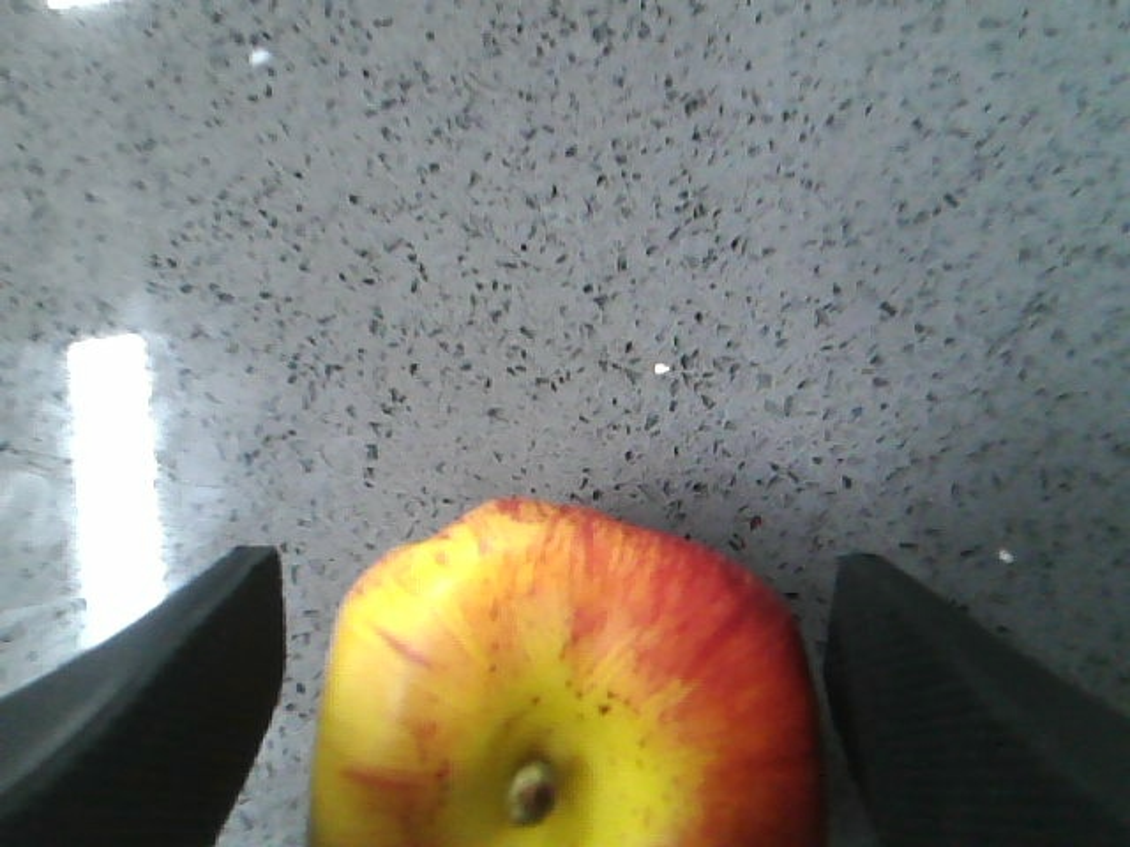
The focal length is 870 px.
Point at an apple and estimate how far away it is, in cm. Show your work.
Pixel: (555, 674)
Edge pixels: (327, 673), (807, 673)
Size in the image = 807 − 327 = 480 px
Real size ≈ 5.7 cm
Distance from the camera = focal length × real size / size in the image = 870 × 5.7 / 480 = 10.3 cm
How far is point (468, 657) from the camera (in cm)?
9.9
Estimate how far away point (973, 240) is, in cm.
17.2
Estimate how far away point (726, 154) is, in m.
0.177
